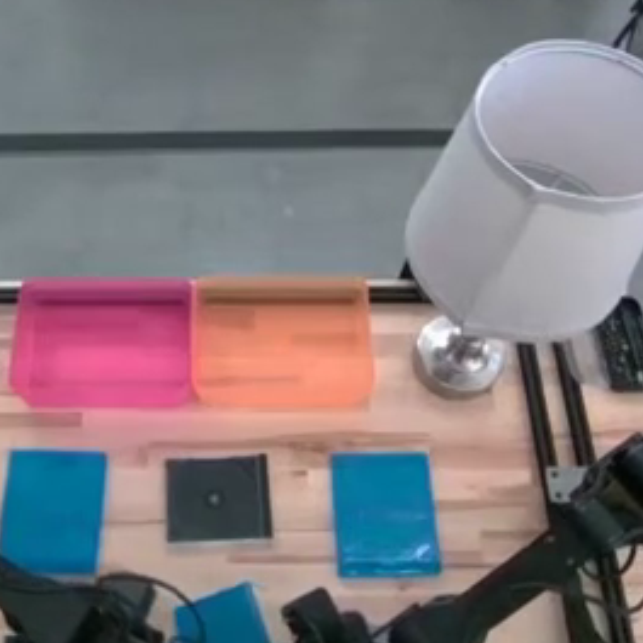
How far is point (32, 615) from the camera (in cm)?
71.4
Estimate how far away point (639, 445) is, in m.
0.678
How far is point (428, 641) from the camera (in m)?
0.693
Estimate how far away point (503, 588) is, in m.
0.670
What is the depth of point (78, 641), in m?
0.738
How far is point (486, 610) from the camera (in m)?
0.677
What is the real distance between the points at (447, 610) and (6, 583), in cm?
39.9
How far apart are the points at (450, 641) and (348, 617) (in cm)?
20.2
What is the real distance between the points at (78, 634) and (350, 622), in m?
0.314
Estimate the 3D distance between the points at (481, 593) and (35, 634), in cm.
40.4
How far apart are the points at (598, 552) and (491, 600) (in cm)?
9.8
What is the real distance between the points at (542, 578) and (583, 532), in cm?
5.2
